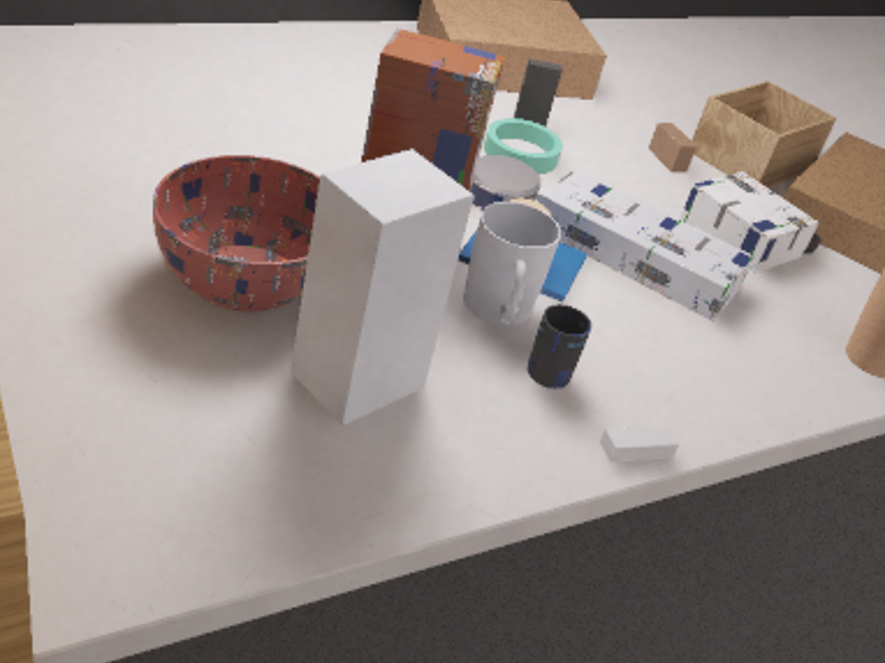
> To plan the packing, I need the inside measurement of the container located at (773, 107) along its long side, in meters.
0.133m
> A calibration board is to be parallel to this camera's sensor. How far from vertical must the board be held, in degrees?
38°
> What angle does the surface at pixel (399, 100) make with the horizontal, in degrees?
90°
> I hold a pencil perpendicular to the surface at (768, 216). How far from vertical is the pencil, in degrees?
0°
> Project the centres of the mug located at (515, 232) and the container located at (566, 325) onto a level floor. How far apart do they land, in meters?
0.102m
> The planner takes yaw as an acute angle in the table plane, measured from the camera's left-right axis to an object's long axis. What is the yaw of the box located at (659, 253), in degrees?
34°
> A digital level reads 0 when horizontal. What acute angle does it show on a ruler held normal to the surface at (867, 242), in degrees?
0°
